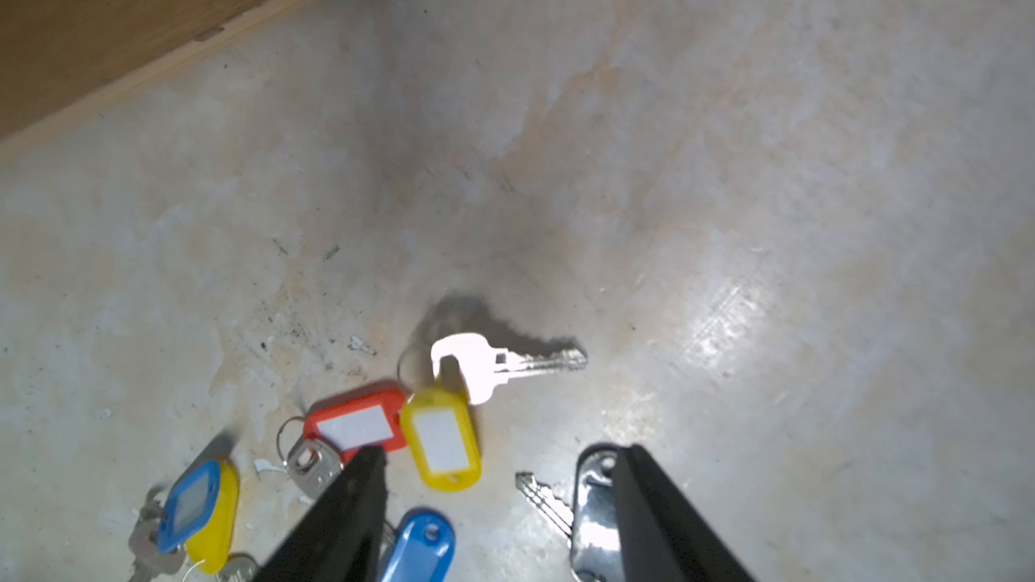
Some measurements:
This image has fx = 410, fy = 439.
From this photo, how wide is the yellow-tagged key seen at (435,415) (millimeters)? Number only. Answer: 23
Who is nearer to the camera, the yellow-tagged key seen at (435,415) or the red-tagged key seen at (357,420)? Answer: yellow-tagged key
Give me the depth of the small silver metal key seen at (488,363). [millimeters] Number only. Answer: 148
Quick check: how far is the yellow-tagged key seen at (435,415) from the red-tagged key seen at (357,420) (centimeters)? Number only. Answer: 4.1
